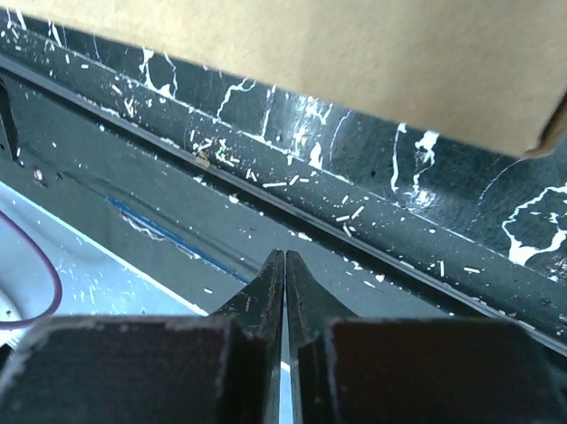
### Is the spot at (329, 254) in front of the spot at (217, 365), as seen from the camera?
No.

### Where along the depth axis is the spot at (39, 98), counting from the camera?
268 millimeters.

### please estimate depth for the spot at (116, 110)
262 millimeters.

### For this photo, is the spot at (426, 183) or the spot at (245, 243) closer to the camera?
The spot at (426, 183).

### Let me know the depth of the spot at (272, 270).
118 millimeters.

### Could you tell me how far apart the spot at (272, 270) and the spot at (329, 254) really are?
95 millimeters.

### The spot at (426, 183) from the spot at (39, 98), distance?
281 millimeters.

